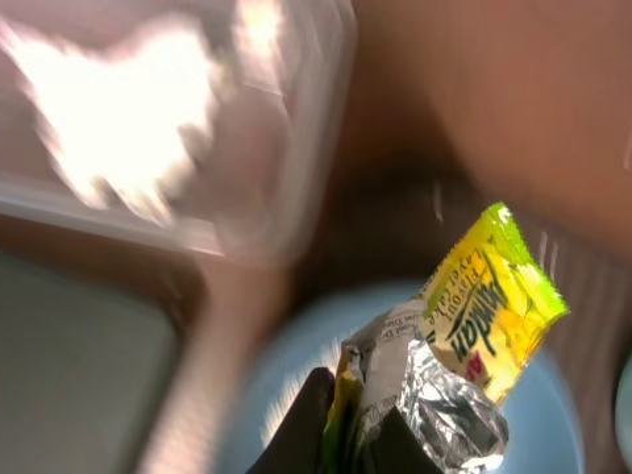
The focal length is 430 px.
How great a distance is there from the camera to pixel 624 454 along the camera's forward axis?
277 mm

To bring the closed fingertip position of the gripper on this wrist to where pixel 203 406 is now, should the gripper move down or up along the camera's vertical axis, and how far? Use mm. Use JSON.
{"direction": "down", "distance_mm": 64}

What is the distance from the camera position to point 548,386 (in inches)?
9.02

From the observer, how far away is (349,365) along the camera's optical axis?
78 mm

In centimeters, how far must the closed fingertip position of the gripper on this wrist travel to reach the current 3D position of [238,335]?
17.1

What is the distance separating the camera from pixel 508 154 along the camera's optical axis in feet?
0.96

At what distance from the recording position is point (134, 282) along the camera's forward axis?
252 millimetres

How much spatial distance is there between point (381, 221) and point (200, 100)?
0.14 m

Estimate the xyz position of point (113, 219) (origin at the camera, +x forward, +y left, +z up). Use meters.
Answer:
(0.254, 0.116, 0.010)

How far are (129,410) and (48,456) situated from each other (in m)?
0.04

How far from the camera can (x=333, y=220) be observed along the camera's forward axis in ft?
0.89

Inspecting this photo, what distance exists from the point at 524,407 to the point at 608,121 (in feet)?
0.72

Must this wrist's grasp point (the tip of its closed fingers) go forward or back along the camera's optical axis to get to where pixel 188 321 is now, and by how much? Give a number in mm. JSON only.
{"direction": "forward", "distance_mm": 158}

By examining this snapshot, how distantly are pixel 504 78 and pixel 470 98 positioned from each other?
0.106 feet

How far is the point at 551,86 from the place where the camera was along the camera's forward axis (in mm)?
303

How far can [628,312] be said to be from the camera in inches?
11.49

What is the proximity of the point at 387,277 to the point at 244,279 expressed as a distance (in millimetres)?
89

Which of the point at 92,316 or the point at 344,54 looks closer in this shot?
the point at 92,316

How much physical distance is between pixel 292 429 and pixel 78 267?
0.738 feet

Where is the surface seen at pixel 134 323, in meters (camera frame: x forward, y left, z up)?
(0.249, 0.102, -0.049)

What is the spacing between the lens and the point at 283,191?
0.27 meters

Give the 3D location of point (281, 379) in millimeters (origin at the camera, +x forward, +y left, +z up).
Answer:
(241, 19, -80)

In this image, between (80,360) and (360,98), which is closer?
(80,360)

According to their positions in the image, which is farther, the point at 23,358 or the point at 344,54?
the point at 344,54

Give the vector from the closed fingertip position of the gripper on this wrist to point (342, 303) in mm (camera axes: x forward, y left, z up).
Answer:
(122, -9, 0)
